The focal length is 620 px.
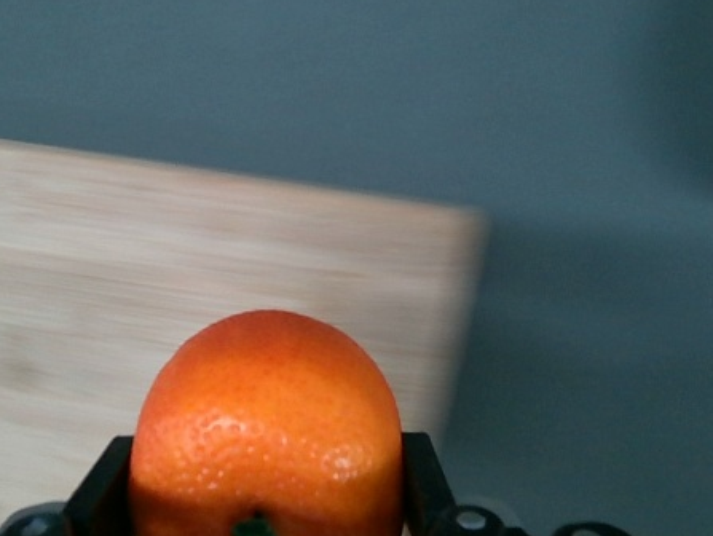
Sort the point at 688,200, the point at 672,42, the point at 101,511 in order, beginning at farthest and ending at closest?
1. the point at 688,200
2. the point at 672,42
3. the point at 101,511

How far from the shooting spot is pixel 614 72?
27.5 centimetres

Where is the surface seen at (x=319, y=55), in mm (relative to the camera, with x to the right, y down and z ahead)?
(-16, -94, 271)

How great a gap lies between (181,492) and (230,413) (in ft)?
0.06

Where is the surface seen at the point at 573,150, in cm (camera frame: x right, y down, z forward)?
(9.8, -5.3, 28.5)

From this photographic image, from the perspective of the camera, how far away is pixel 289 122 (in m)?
0.28

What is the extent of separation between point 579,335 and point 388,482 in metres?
0.21

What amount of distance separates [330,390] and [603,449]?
9.97 inches

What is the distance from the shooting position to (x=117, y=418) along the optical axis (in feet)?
1.05

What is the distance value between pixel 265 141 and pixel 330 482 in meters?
0.19

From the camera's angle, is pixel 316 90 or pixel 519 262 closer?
pixel 316 90

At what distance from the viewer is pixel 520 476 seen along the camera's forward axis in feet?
1.12

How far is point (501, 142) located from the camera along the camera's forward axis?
11.18 inches

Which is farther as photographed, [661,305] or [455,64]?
[661,305]

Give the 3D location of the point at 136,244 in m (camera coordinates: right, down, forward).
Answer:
(-0.106, -0.011, 0.289)

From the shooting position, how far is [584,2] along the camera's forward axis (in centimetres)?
26.5

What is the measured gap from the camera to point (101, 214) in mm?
285

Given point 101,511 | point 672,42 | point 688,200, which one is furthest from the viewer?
point 688,200

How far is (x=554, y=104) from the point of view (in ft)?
0.91

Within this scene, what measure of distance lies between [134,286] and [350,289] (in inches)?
4.14

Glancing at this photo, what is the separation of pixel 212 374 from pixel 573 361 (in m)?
0.23

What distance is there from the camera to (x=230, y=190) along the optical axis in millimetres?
281

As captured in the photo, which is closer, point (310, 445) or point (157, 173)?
point (310, 445)
